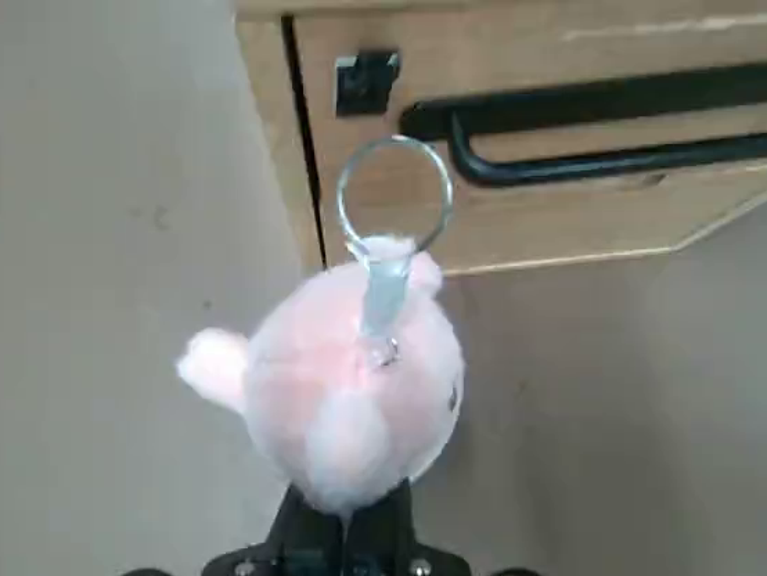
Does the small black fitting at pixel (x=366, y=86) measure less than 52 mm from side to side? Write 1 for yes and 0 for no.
1
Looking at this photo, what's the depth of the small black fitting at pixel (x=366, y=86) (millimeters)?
196
